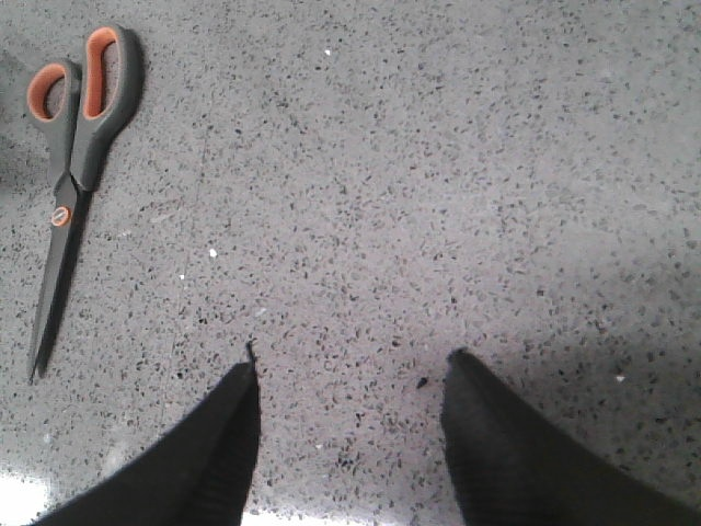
which is nearer, pixel (558, 466) or pixel (663, 86)

pixel (558, 466)

So how far away from us is pixel (666, 179) in this picture (cm)?

18.9

Would you say pixel (676, 410) or pixel (369, 149) is farther from the camera?

pixel (369, 149)

How far off is pixel (221, 113) from whoever took this picture (cm)?

27.4

How far into the scene is pixel (496, 344), counting from the camera (cm)?

19.1

